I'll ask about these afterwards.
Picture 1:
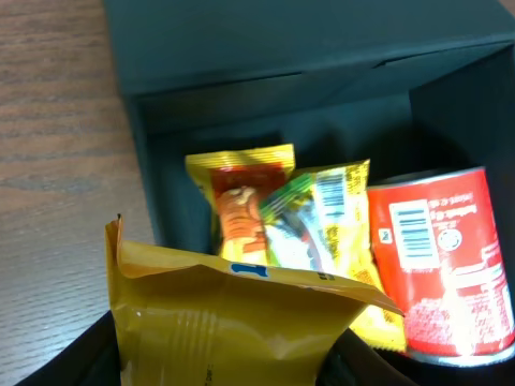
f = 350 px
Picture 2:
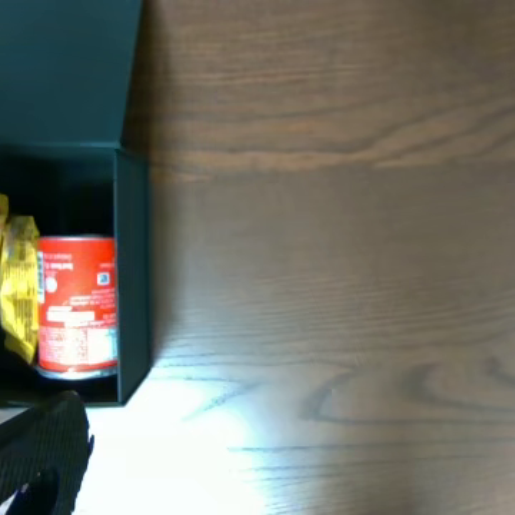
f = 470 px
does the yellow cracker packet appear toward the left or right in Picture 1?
right
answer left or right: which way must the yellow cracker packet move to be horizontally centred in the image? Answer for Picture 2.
right
